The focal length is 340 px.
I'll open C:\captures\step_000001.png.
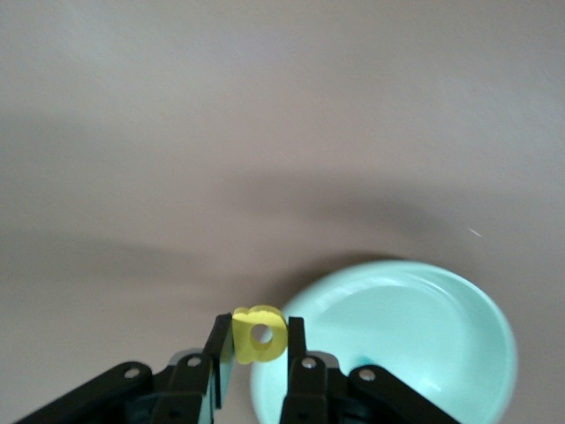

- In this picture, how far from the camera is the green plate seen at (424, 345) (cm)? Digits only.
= 27.3
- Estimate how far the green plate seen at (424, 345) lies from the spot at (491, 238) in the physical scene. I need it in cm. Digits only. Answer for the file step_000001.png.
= 10.0
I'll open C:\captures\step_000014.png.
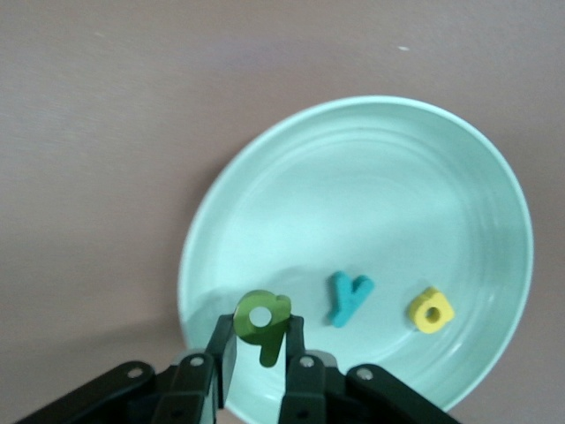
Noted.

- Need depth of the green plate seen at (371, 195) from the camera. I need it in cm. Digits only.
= 19.3
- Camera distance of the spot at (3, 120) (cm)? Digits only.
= 16.4
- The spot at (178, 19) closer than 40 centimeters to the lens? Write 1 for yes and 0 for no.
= 1
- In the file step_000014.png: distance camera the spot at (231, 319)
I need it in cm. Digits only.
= 15.6
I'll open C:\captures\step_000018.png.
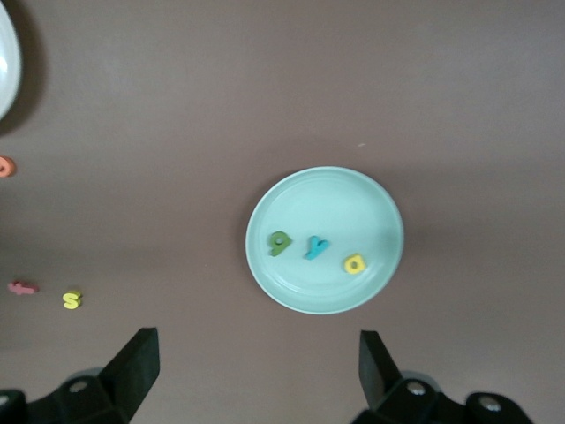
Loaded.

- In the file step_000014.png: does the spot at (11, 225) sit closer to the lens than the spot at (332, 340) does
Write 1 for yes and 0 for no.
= 1
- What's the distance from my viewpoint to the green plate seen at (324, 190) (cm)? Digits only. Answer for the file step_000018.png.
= 43.0
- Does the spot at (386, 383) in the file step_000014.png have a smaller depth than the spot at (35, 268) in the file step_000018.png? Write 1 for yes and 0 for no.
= 1
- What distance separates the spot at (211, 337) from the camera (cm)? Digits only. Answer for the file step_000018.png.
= 49.6
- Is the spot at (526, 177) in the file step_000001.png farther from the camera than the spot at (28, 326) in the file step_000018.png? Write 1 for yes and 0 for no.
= 0
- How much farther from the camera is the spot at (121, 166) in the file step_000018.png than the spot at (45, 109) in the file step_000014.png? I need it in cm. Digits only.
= 26.2
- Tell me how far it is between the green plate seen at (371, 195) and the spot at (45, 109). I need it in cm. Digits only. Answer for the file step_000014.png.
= 17.3
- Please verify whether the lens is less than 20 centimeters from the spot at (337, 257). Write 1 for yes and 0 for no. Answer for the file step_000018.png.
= 0
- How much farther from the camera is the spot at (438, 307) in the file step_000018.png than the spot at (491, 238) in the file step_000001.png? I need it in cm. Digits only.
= 22.7
